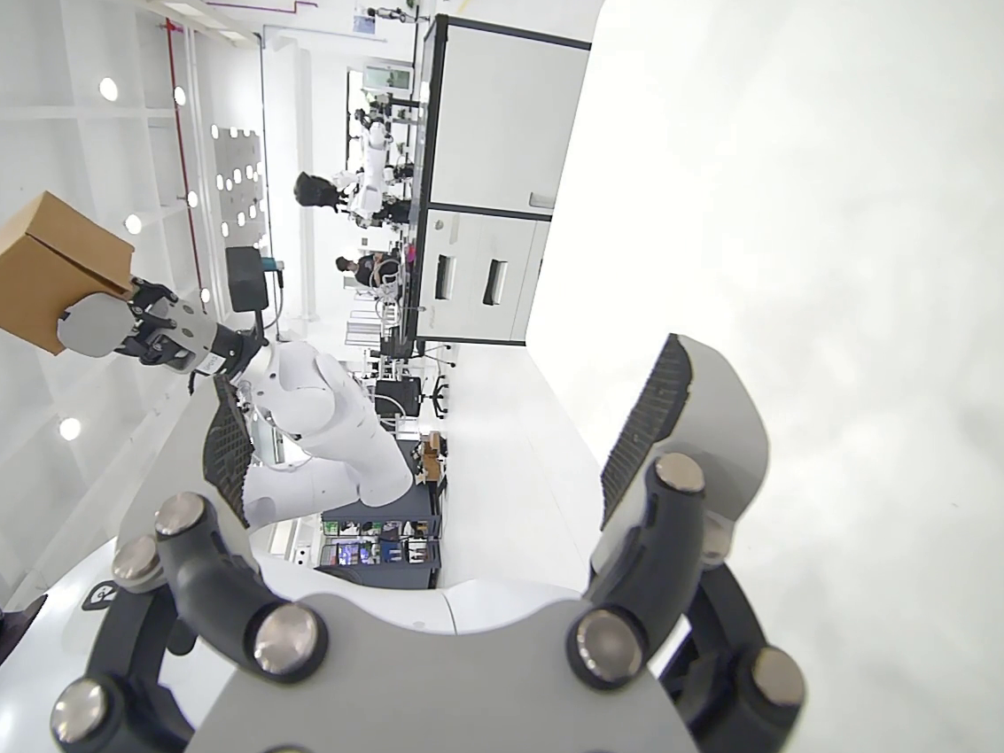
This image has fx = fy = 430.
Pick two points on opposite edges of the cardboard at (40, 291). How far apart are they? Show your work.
Actual size ≈ 11.1 cm
Edge pixels: (13, 334), (87, 218)
Size in pixels = sqrt((87 - 13)^2 + (334 - 218)^2) = 138 px
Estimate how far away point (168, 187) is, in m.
6.067
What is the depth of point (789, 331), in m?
0.313
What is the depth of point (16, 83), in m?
3.844
